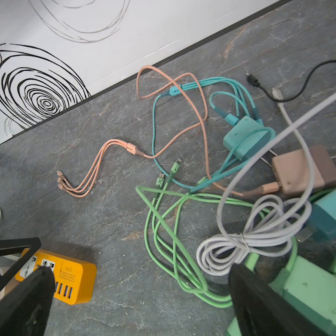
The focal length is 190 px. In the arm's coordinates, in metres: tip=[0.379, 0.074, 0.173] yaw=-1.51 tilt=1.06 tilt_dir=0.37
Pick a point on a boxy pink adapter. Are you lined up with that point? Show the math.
Boxy pink adapter: pixel (302, 171)
Where the gripper would land if lowered straight down: (206, 275)
Offset right in the image ≈ 0.117 m
Offset up in the image ≈ 0.085 m
Image right, in the arm's axes = (cos(yaw), sin(yaw)) = (cos(-1.51), sin(-1.51)) = (0.061, -0.998)
Image up, in the arm's axes = (-sin(yaw), cos(yaw)) = (0.998, 0.061)
Move = offset right × image right + offset up × image up = 0.117 × (0.061, -0.998) + 0.085 × (0.998, 0.061) = (0.092, -0.112) m
Goal = tip + move = (0.379, 0.074) + (0.092, -0.112) = (0.471, -0.038) m
Distance to move = √(0.092² + (-0.112)²) = 0.145 m
Lined up (within 0.02 m)? 0.145 ≥ 0.02, so no
